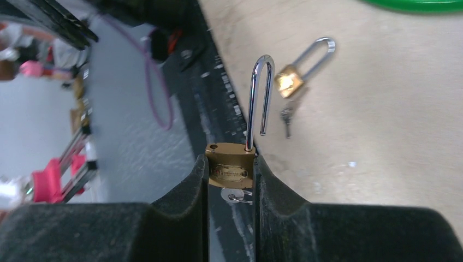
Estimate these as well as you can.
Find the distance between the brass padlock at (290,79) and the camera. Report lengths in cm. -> Somewhere near 26.4 centimetres.
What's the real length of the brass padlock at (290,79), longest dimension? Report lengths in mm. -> Approximately 74 millimetres.
